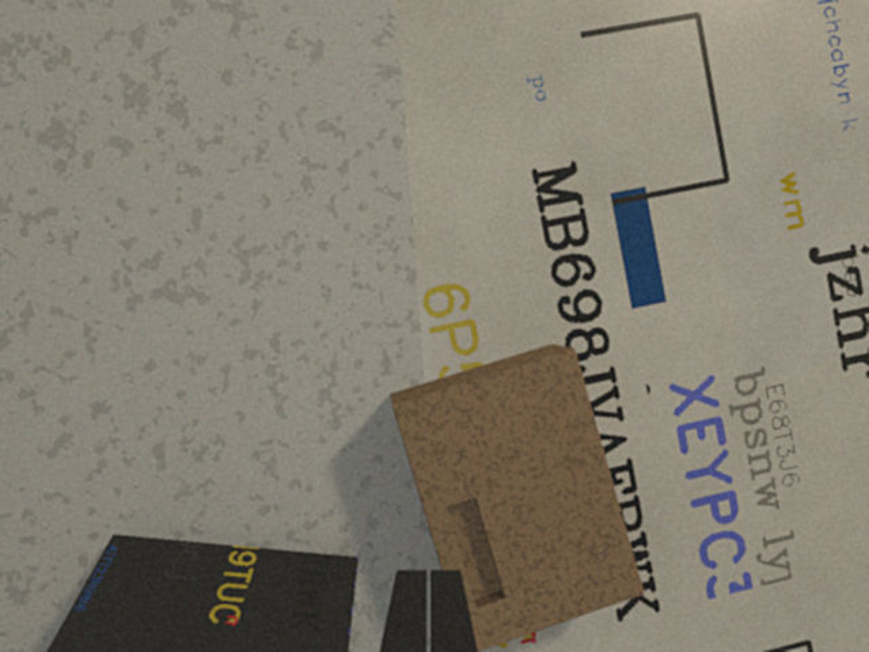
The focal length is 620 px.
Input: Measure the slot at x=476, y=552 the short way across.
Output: 0.4 inches
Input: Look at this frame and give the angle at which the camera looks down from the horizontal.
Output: 85°
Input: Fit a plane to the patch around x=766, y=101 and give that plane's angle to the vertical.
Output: 90°
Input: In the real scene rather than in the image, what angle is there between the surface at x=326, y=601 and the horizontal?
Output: 64°
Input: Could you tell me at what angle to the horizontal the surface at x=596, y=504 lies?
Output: 0°
